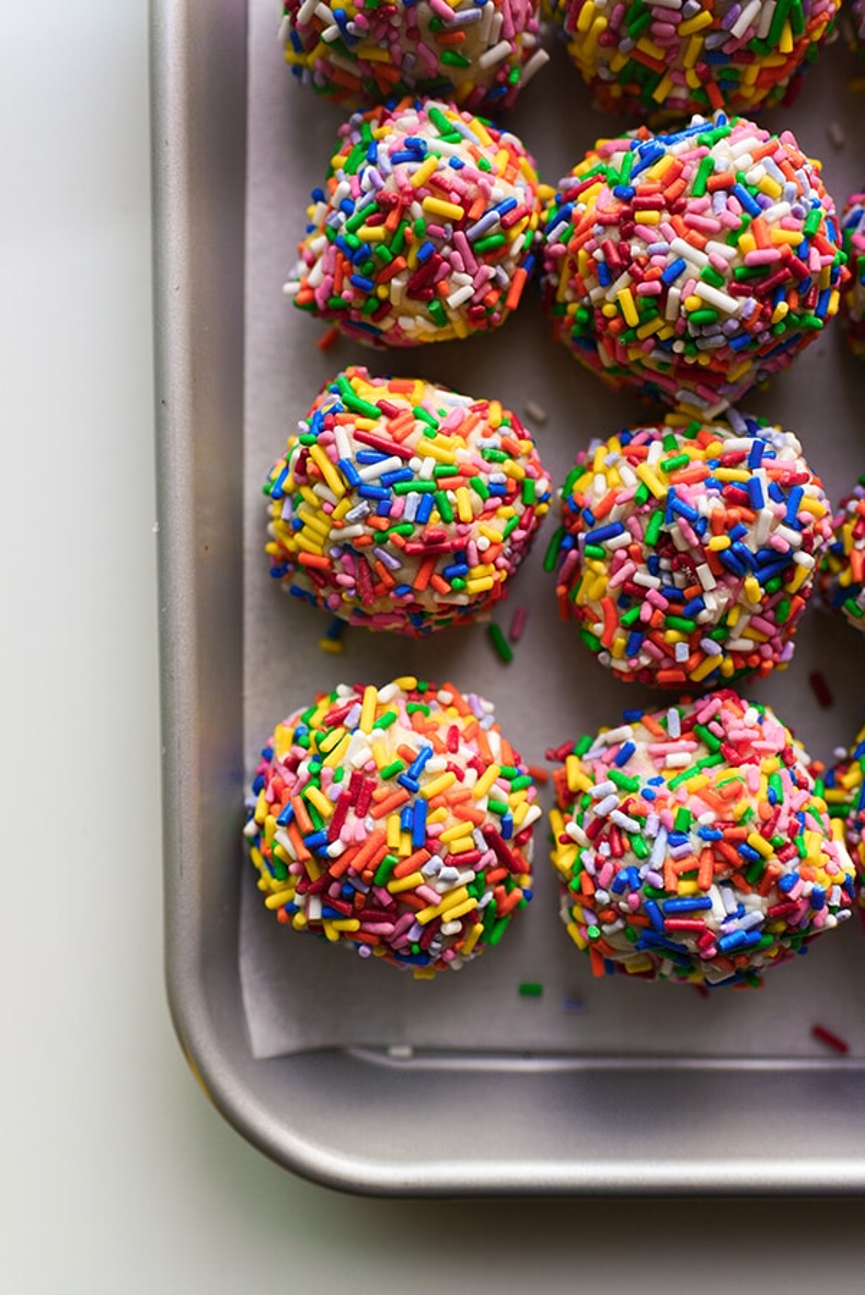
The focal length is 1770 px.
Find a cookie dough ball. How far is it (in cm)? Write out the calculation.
Position in the image: (697, 846)
Opposite edges: (555, 782), (849, 909)
Span in the image = √((849 - 555)² + (909 - 782)²) = 320 px
Real span ≈ 4.2 cm
Depth = focal length × real span / span in the image = 1770 × 4.2 / 320 = 23.2 cm
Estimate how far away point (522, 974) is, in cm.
25.2
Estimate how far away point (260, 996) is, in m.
0.248
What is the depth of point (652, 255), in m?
0.226
